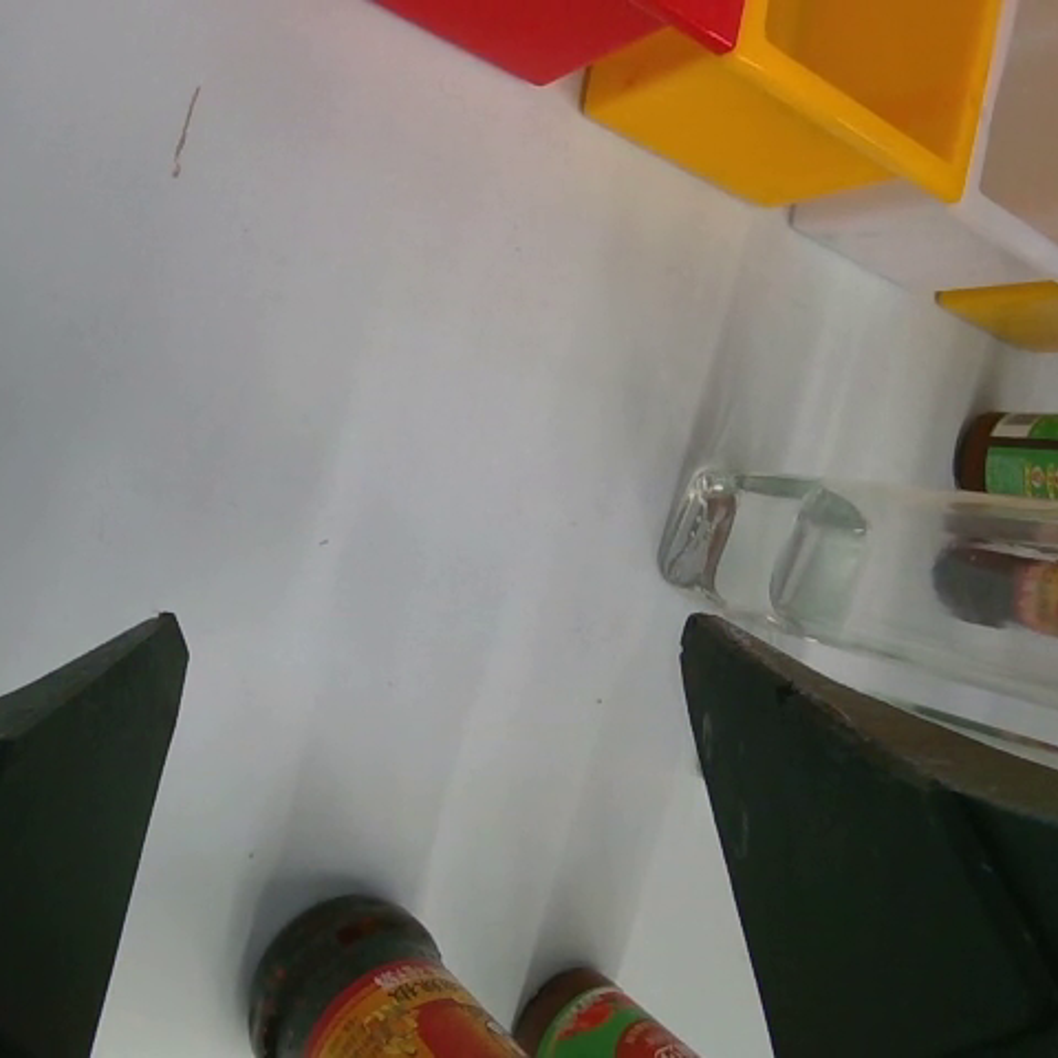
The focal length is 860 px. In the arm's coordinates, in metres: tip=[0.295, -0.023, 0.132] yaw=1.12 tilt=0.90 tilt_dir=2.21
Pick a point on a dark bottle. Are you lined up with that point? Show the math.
Dark bottle: pixel (351, 981)
Going straight down, the gripper lands at: (218, 556)
Gap right in the picture: about 0.025 m
Gap up in the picture: about -0.125 m
Picture right, in the arm's axes = (cos(yaw), sin(yaw)) = (cos(1.12), sin(1.12)) = (0.436, 0.900)
Picture up, in the arm's axes = (-sin(yaw), cos(yaw)) = (-0.900, 0.436)
Move = gap right * picture right + gap up * picture up = 0.025 * (0.436, 0.900) + (-0.125) * (-0.900, 0.436) = (0.123, -0.032) m
Target = tip + move = (0.295, -0.023) + (0.123, -0.032) = (0.418, -0.055) m
Distance to move = sqrt(0.123^2 + (-0.032)^2) = 0.127 m
Lined up (within 0.02 m)? 0.127 >= 0.02, so no
